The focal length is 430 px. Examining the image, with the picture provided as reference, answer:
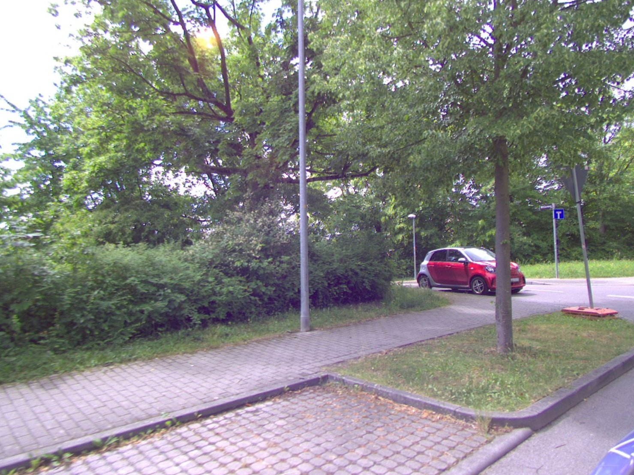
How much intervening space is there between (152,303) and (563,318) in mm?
7371

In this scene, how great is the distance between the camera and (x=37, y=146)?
1963 cm

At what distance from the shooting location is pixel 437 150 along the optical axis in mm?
5234

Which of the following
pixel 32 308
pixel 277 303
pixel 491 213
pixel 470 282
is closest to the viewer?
pixel 32 308

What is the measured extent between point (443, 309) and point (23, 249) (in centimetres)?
777

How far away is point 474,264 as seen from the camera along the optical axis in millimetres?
14862

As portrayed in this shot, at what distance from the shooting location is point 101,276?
580cm

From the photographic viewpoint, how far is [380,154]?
668cm

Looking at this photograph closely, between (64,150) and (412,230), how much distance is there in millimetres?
20705

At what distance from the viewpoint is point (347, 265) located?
363 inches

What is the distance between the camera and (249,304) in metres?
7.64

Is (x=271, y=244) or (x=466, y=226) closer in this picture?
(x=271, y=244)

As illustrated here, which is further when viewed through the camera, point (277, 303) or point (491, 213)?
point (491, 213)

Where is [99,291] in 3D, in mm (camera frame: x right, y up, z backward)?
(-3051, -727, -5736)

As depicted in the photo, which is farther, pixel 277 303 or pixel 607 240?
pixel 607 240

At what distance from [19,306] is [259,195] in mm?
8450

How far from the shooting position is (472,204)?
28520mm

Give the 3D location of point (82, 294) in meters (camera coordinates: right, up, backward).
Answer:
(-3.16, -0.74, -5.50)

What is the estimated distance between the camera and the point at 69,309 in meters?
5.45

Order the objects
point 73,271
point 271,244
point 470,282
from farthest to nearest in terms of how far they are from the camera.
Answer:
point 470,282 > point 271,244 > point 73,271

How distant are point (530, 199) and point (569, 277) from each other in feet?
41.8

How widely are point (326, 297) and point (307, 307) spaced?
489 millimetres

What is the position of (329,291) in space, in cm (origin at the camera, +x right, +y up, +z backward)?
(26, -112, -928)
